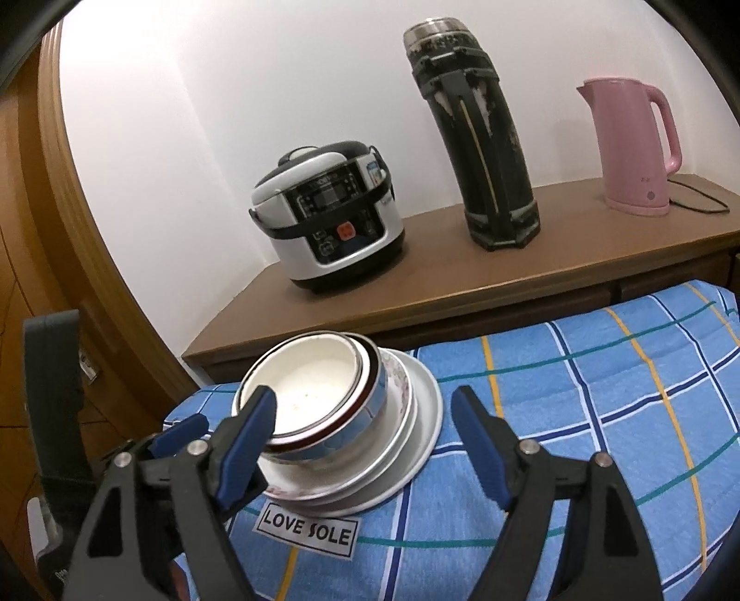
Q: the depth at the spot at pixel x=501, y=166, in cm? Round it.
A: Around 28 cm.
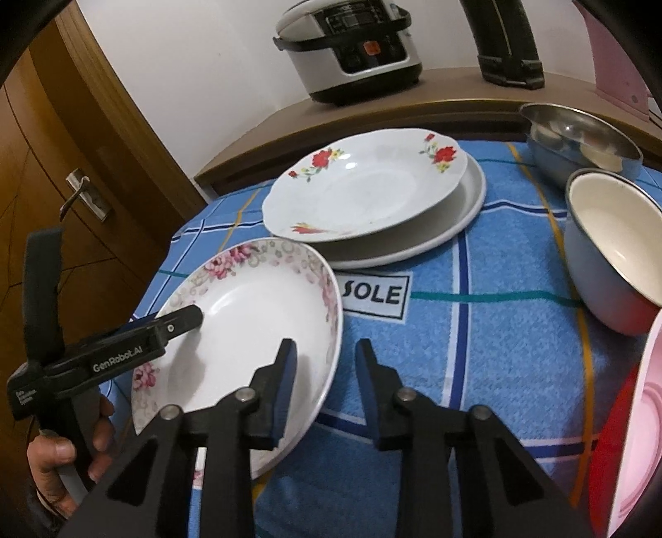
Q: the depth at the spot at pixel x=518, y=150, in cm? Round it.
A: Around 18 cm.
